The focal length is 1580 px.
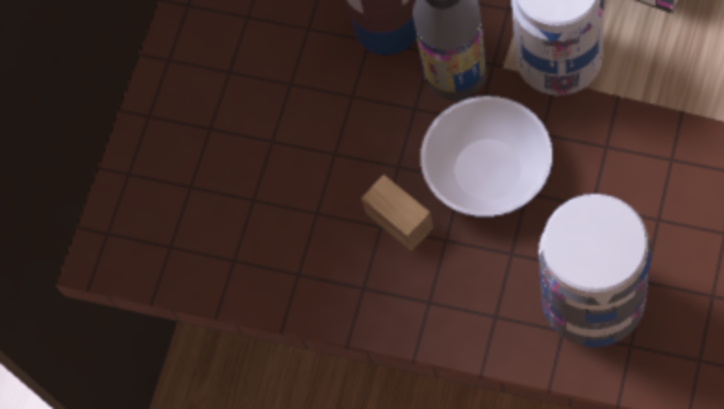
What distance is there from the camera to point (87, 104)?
4.963ft

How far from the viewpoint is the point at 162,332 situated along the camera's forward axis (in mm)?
1853

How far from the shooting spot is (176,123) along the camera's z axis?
1.251m

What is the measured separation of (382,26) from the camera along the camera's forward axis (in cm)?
120.5

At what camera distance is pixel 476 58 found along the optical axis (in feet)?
3.887

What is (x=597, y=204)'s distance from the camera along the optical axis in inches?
41.48
